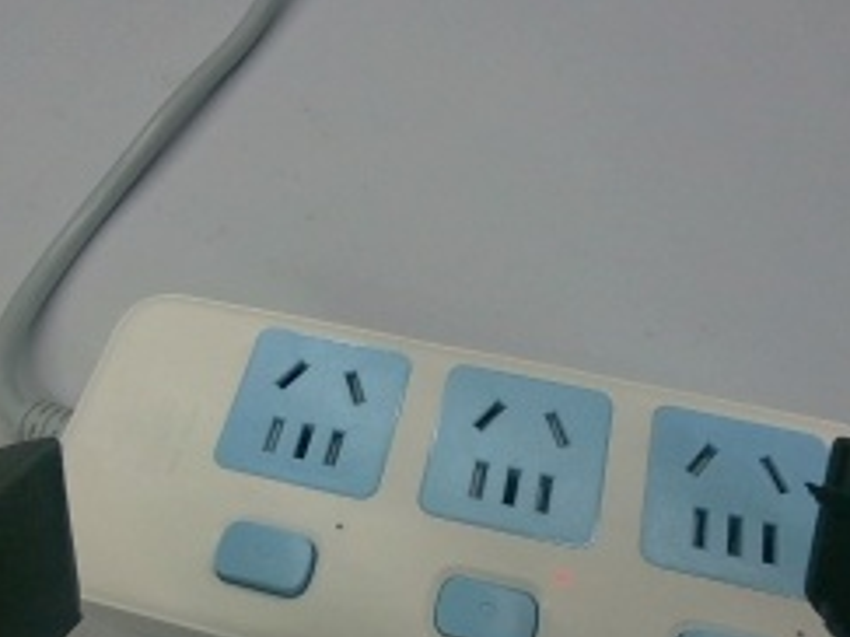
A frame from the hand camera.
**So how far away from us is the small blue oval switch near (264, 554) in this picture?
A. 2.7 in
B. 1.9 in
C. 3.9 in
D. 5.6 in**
D.

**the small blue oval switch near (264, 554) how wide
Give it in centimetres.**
1.2 cm.

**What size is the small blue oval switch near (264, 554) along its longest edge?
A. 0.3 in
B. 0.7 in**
B.

